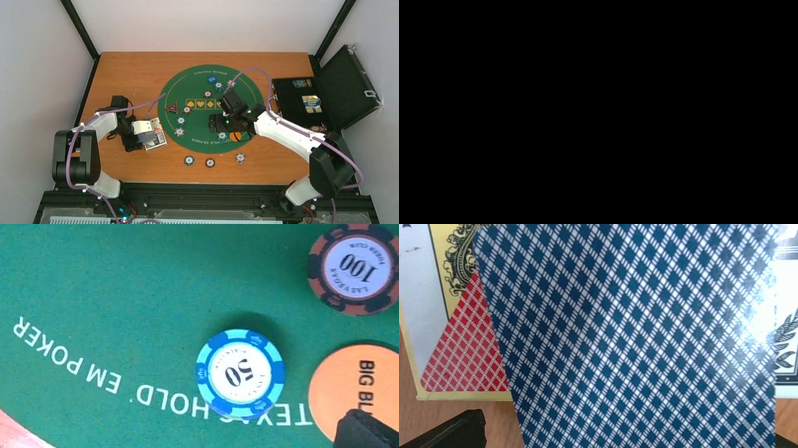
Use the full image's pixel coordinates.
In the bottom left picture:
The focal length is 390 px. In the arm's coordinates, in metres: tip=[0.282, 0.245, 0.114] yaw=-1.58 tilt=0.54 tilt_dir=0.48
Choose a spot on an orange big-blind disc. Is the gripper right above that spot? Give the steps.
Orange big-blind disc: at (368, 393)
Spot straight below the gripper: (212, 367)
Gap right in the picture ~ 0.067 m
Gap up in the picture ~ -0.010 m
Picture right, in the arm's axes = (cos(yaw), sin(yaw)) = (cos(-1.58), sin(-1.58)) = (-0.009, -1.000)
Picture up, in the arm's axes = (-sin(yaw), cos(yaw)) = (1.000, -0.009)
Move = gap right * picture right + gap up * picture up = 0.067 * (-0.009, -1.000) + (-0.010) * (1.000, -0.009) = (-0.011, -0.067) m
Goal = tip + move = (0.282, 0.245) + (-0.011, -0.067) = (0.271, 0.178) m
Distance to move = sqrt((-0.011)**2 + (-0.067)**2) = 0.068 m
Lined up (within 0.02 m)? 0.068 >= 0.02, so no
